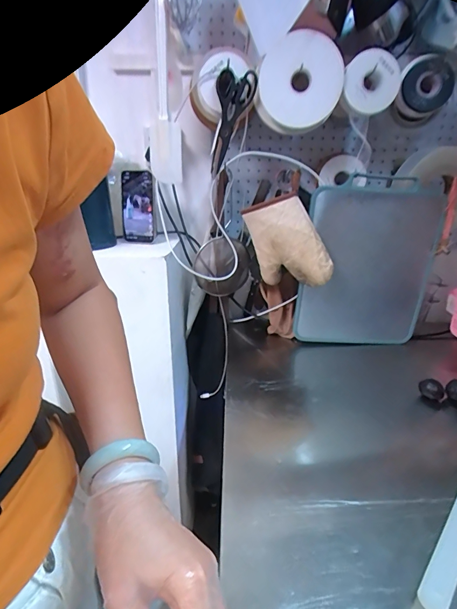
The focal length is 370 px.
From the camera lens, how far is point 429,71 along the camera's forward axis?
2.374 feet

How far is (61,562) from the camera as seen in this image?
29.2 cm

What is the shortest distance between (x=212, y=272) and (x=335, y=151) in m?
0.425

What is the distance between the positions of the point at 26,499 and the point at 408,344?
85.0cm

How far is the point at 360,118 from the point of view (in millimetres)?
778

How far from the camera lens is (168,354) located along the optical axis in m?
0.815

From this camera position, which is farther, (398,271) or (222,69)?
(398,271)

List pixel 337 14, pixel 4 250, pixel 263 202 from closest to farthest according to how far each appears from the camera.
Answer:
pixel 4 250 → pixel 337 14 → pixel 263 202

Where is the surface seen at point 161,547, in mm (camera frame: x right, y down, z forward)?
(-43, 158, 237)

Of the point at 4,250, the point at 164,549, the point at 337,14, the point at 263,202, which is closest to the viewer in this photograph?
the point at 4,250

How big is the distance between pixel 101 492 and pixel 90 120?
262 mm

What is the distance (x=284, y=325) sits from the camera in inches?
34.78

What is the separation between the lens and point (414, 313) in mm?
854

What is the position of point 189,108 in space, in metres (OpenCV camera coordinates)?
(-0.095, -0.478, 0.894)

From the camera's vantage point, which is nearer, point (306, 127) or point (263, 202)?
point (306, 127)

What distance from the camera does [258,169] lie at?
0.932 m

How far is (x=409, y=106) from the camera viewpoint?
75.9cm

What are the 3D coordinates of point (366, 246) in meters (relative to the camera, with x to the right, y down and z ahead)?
(0.307, -0.130, 0.813)

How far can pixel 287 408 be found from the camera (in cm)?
64.0

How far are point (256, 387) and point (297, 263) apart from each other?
0.265m

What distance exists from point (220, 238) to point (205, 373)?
37.7 cm

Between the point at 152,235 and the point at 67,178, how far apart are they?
62.0 cm

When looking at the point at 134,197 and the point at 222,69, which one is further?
the point at 134,197
